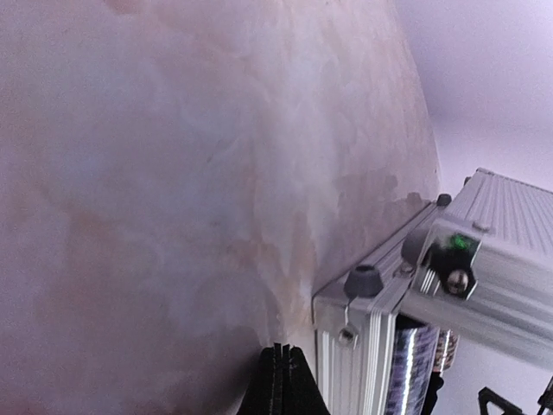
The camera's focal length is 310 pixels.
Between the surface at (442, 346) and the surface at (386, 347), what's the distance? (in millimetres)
Roughly 188 millimetres.
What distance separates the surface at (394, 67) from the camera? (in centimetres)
Roughly 17.5 centimetres.
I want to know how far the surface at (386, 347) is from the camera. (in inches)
Roughly 3.7 inches.
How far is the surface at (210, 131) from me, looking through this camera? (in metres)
Roughly 0.074 metres.
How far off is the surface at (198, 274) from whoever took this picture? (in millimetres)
Roughly 74 millimetres.
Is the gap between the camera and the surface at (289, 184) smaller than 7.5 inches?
Yep.
